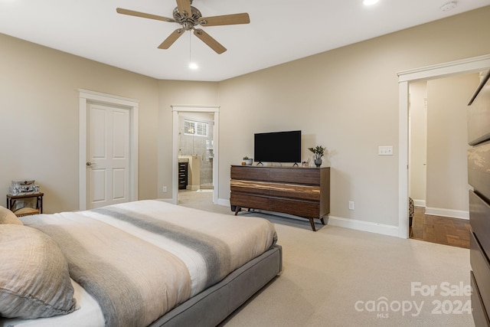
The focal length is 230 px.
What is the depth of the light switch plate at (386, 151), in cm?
318.4
